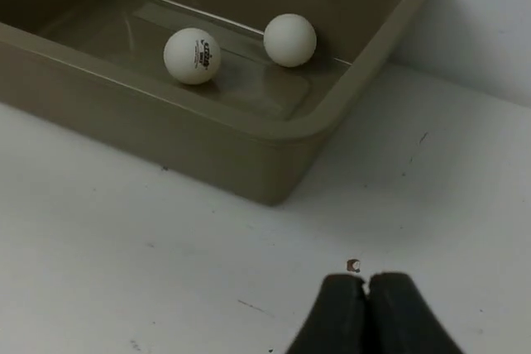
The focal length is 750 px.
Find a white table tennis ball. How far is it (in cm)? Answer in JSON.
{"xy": [193, 50], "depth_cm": 52.6}
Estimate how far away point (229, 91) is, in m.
0.550
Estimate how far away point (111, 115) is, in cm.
45.8
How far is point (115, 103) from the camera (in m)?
0.443
